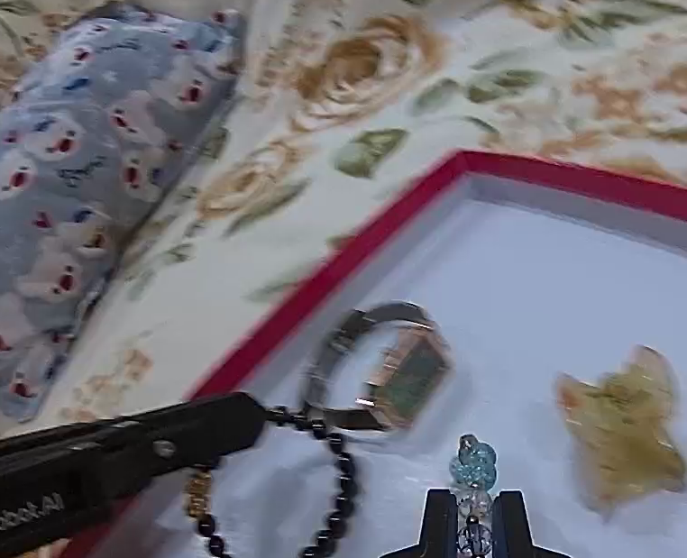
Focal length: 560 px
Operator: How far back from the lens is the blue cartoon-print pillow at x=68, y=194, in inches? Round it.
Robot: 22 inches.
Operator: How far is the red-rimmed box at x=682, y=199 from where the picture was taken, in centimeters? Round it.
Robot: 17 centimeters.
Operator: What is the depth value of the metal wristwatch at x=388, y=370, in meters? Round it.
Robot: 0.19 meters.
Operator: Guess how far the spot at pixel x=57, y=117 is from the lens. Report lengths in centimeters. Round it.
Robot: 58 centimeters.
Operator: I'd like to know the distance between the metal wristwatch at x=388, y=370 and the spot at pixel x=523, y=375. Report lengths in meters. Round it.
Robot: 0.05 meters.
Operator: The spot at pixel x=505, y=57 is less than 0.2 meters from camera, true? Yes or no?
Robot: No.
